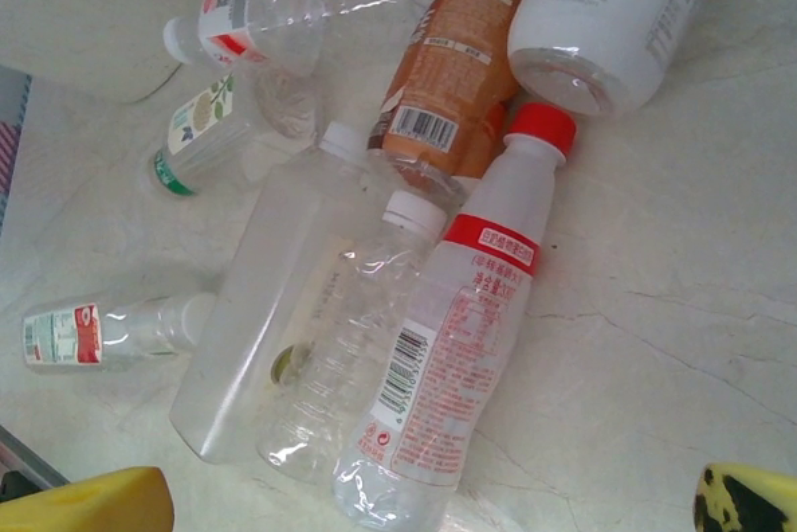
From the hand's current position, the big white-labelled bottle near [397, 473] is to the left.
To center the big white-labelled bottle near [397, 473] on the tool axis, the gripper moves 1 centimetre to the left and 9 centimetres down.
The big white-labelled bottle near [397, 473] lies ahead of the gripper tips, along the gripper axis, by 10 centimetres.
